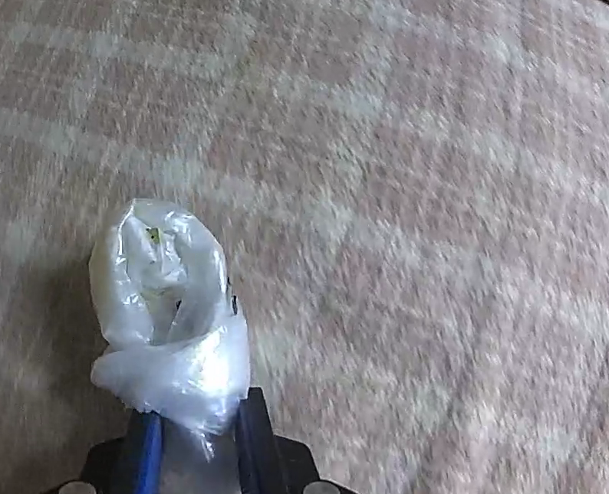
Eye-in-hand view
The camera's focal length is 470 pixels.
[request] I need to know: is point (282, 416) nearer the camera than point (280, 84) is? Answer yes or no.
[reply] yes
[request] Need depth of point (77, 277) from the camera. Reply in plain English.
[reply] 0.136 m or so.
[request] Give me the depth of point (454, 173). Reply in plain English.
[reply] About 0.139 m from the camera.
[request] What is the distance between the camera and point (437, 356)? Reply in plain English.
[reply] The camera is 0.128 m from point (437, 356).
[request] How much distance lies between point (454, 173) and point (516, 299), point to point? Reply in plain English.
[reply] Estimated: 0.042 m.
